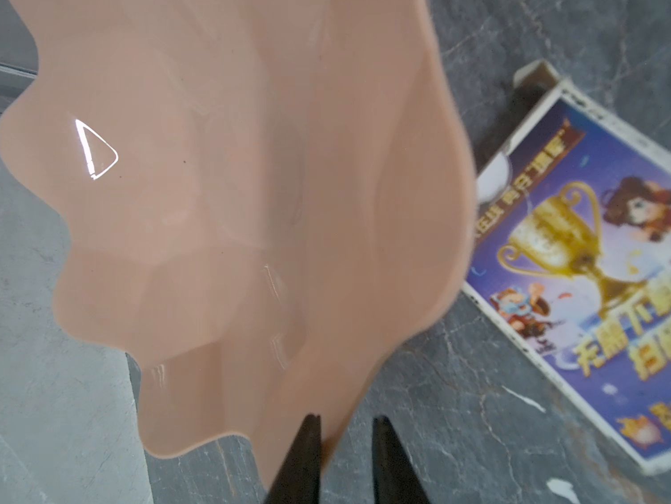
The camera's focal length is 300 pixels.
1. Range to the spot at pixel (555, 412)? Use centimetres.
10.5 centimetres.
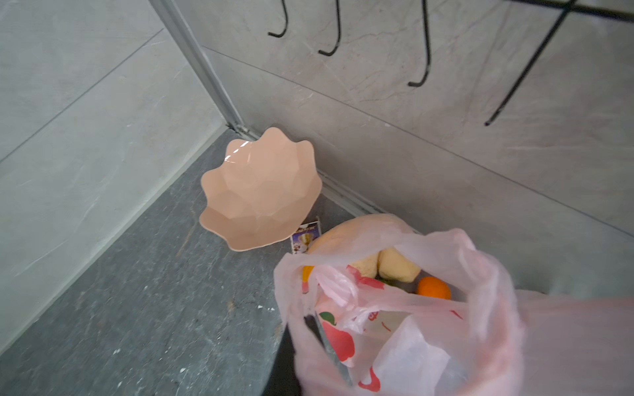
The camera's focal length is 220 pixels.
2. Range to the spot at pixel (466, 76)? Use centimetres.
18.6 centimetres.
